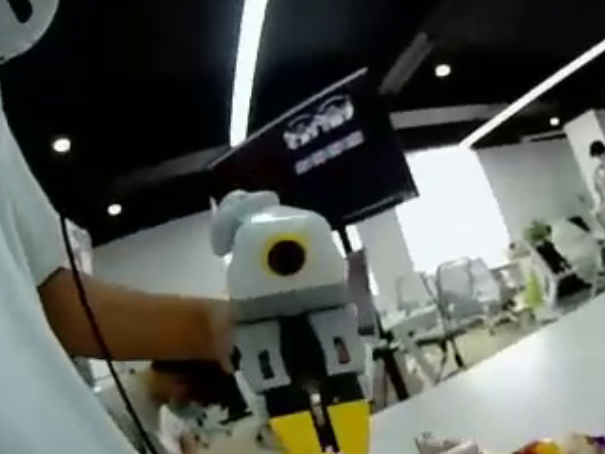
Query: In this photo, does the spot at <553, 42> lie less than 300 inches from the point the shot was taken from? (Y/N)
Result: Y.
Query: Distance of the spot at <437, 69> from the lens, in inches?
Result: 146.0
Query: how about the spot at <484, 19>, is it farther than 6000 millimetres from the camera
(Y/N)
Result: N.
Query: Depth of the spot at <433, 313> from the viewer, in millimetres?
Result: 2374
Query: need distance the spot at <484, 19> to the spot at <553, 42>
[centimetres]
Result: 103.6
